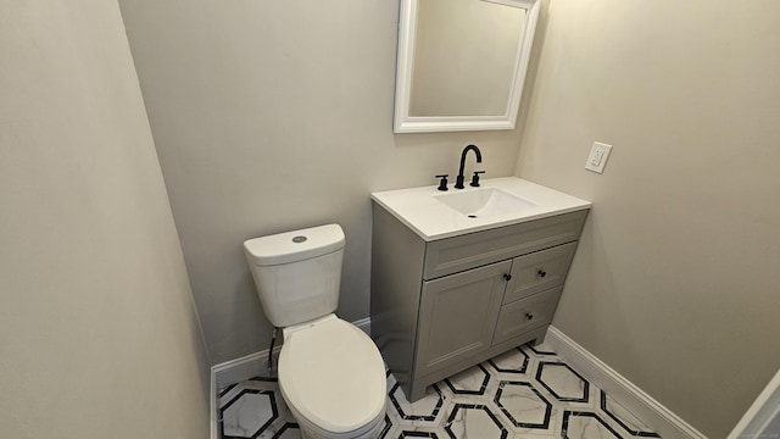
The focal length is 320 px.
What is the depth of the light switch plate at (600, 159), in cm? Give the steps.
Edge pixels: (603, 143), (592, 172)
Physical span ≈ 13.8 cm
Span in pixels = sqrt((603 - 592)^2 + (172 - 143)^2) = 31 px
Depth = focal length * physical span / span in pixels = 320 * 13.8 / 31 = 142.5 cm
